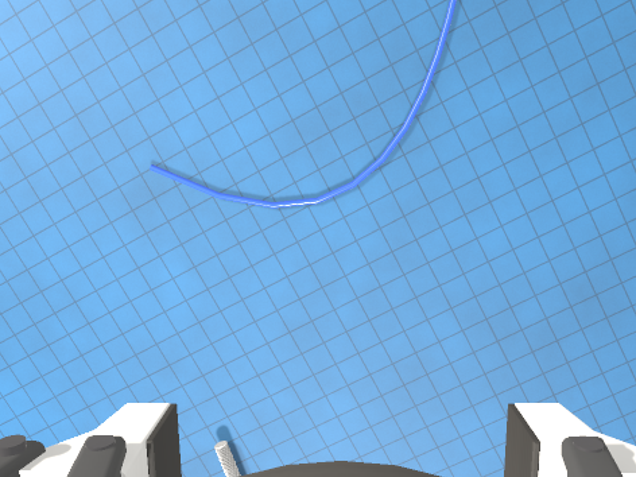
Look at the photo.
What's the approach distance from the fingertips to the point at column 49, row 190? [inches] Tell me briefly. Close to 8.0 inches.
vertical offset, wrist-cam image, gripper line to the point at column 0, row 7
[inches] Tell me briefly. Offset is 5.1 inches up.
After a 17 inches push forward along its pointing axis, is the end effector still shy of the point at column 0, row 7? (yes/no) no
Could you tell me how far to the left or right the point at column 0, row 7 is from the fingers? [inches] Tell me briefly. Maybe 6.8 inches left.
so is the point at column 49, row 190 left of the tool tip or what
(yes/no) yes
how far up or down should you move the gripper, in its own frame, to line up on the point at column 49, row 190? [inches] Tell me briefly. Approximately 1.5 inches up.
